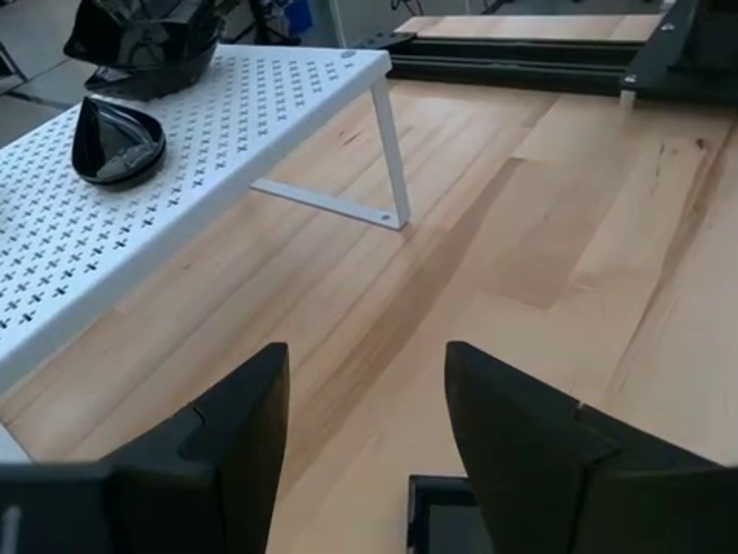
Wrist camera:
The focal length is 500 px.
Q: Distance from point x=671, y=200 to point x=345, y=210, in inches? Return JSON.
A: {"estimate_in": 9.5}
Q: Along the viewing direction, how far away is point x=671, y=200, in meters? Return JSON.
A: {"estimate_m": 0.368}
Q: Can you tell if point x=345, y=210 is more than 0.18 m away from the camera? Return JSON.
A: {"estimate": true}
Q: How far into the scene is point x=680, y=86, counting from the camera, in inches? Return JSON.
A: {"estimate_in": 16.8}
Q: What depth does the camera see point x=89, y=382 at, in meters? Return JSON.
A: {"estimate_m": 0.342}
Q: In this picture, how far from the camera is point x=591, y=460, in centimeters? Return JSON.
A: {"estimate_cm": 6.0}
